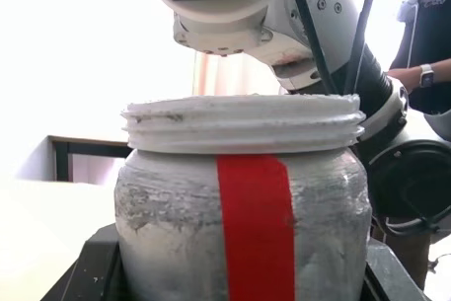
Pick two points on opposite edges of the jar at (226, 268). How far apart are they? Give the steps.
True size ≈ 4.2 cm
Edge pixels: (124, 268), (363, 268)
Size in the image = 363 − 124 = 239 px
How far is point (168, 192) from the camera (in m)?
0.061
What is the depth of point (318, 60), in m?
0.216
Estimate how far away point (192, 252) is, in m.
0.060
